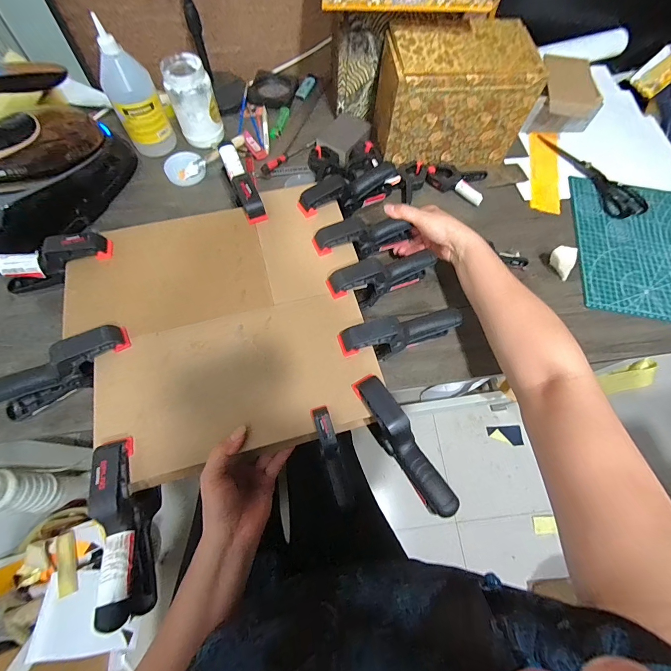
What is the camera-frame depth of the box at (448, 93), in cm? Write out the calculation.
Opposite edges: (376, 89), (543, 89)
Actual size across the line of sight ≈ 29.8 cm
Size in pixels = 543 - 376 = 167 px
Focal length ≈ 330 px
Depth = focal length * actual size / size in pixels = 330 * 29.8 / 167 = 58.9 cm
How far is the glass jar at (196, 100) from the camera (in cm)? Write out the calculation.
Opposite edges: (177, 53), (209, 149)
Actual size across the line of sight ≈ 18.1 cm
Size in pixels = sqrt((209 - 177)^2 + (149 - 53)^2) = 101 px
Depth = focal length * actual size / size in pixels = 330 * 18.1 / 101 = 59.1 cm
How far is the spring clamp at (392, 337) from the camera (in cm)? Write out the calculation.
Opposite edges: (341, 350), (461, 314)
Actual size across the line of sight ≈ 16.5 cm
Size in pixels = sqrt((461 - 341)^2 + (350 - 314)^2) = 125 px
Depth = focal length * actual size / size in pixels = 330 * 16.5 / 125 = 43.6 cm
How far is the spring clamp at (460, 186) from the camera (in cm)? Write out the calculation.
Opposite edges: (426, 182), (481, 193)
Actual size across the line of sight ≈ 10.3 cm
Size in pixels = sqrt((481 - 426)^2 + (193 - 182)^2) = 56 px
Depth = focal length * actual size / size in pixels = 330 * 10.3 / 56 = 60.7 cm
